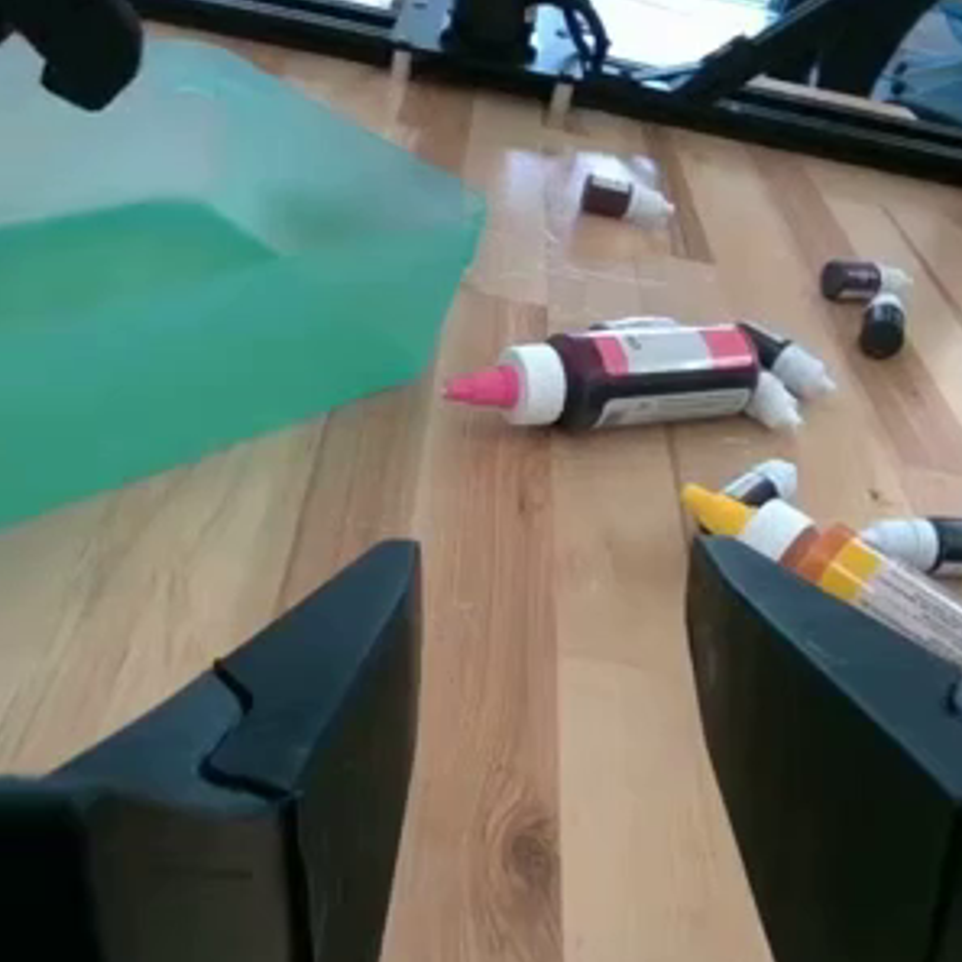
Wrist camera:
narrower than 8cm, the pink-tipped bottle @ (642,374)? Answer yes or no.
Yes.
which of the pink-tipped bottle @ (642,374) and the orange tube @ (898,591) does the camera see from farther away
Farther: the pink-tipped bottle
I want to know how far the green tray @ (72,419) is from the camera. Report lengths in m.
I'd say 0.277m.
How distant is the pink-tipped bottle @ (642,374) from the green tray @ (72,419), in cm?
It's about 19.2cm.
